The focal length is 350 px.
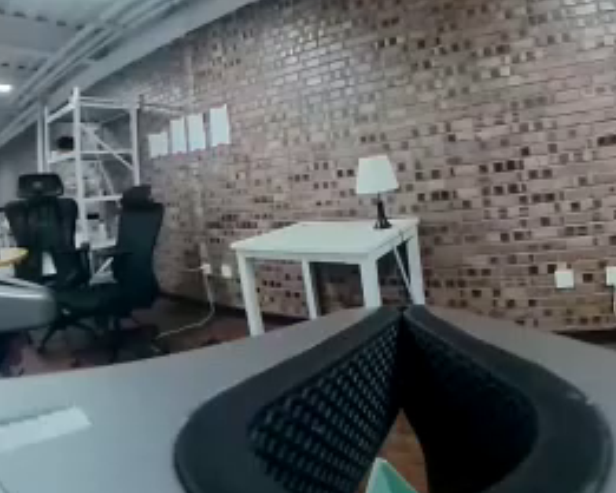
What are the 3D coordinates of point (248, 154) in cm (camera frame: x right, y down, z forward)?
(-43.5, -63.5, 252.6)

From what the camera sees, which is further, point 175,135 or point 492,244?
point 175,135

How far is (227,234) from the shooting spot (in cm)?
284.7

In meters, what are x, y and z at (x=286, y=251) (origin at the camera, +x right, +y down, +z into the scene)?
(-0.097, 0.022, 1.690)

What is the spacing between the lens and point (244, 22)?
90.75 inches

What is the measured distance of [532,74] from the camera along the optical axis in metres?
1.319

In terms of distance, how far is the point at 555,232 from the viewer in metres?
1.475

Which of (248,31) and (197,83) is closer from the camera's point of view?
(248,31)

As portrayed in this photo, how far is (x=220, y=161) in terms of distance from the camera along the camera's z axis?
2722 millimetres

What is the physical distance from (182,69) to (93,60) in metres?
1.939

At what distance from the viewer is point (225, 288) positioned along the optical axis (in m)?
3.019

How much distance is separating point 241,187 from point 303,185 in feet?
1.859

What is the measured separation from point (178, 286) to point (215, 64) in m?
2.003

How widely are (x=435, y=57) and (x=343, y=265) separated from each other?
4.447 ft

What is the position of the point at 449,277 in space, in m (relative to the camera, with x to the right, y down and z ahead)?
(0.752, 0.194, 1.872)

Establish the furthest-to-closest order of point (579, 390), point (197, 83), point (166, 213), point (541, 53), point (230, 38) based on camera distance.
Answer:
point (166, 213)
point (197, 83)
point (230, 38)
point (541, 53)
point (579, 390)

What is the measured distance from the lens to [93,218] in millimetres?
3751

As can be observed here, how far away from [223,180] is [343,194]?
1076 mm

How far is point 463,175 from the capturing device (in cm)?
167.2

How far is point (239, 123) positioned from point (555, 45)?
213.1 cm

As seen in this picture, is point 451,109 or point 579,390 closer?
point 579,390

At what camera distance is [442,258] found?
6.125 ft

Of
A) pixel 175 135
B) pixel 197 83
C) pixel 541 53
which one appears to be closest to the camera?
pixel 541 53
